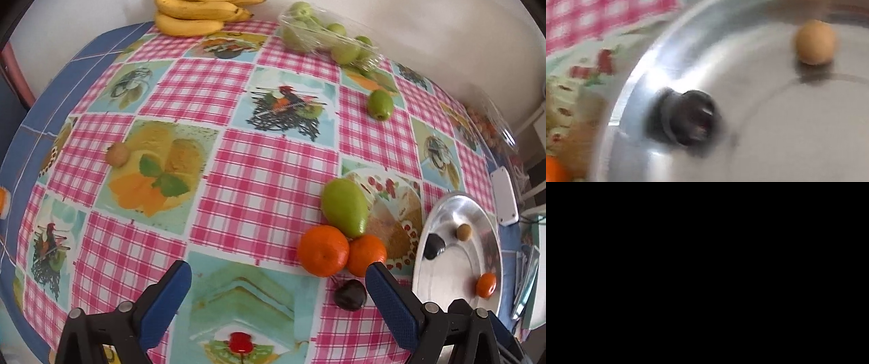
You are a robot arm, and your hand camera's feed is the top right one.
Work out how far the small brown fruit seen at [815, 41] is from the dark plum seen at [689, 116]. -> 77 millimeters
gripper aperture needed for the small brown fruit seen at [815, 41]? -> 24 millimeters
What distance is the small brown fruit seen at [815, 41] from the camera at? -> 179 millimeters
